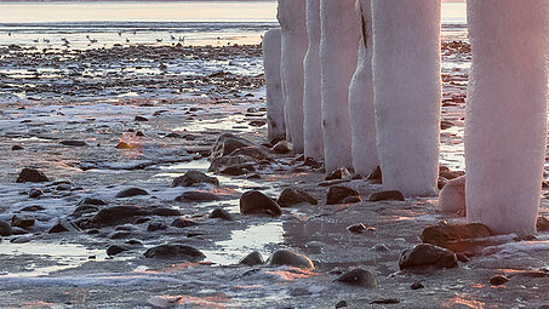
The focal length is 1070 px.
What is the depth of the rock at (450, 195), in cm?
1009.4
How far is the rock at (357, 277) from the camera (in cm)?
710.5
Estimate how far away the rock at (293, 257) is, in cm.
771.9
